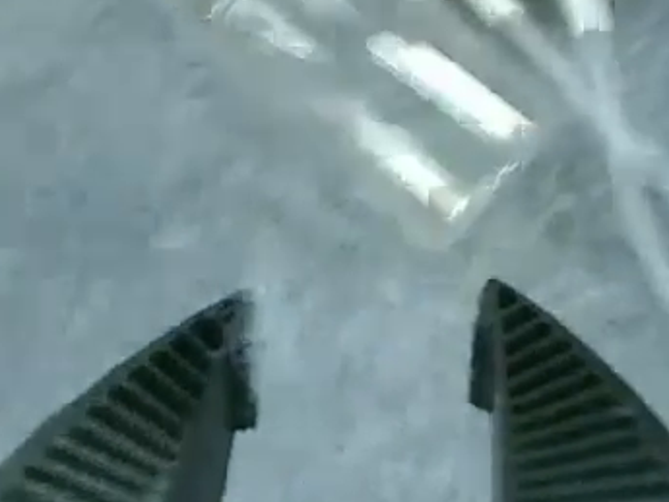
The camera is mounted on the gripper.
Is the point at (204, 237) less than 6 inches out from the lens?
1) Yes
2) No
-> 2
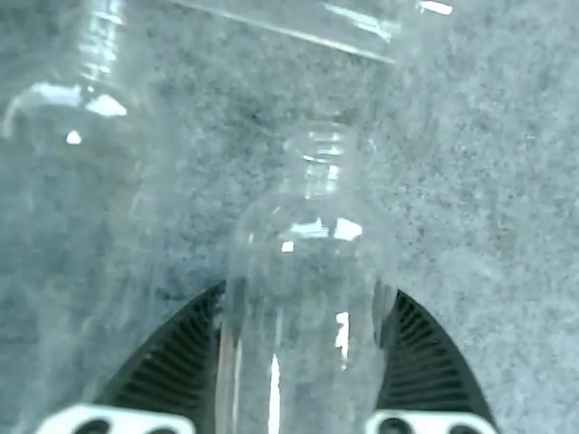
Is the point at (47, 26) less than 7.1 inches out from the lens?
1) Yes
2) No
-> 1
